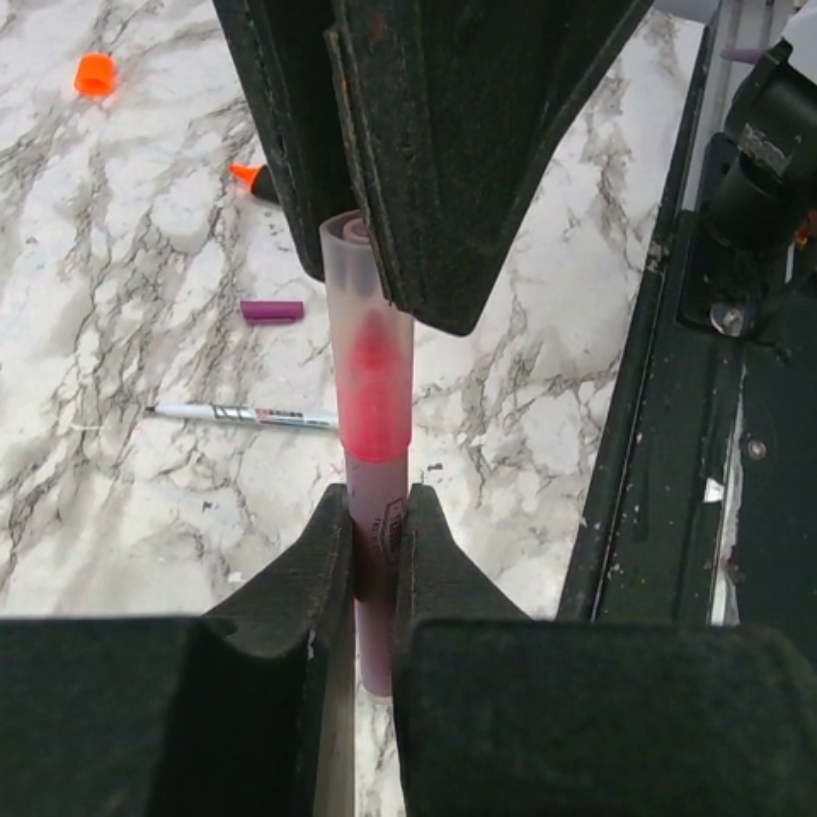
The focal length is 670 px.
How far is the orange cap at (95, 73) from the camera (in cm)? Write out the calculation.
Real span ≈ 3.5 cm
Opposite edges: (95, 53), (95, 96)
Span in the image = 96 - 53 = 43 px
Distance from the camera = focal length · real span / span in the image = 670 · 3.5 / 43 = 54.5 cm
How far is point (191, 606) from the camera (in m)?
0.36
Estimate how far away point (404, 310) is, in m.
0.09
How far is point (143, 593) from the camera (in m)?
0.37
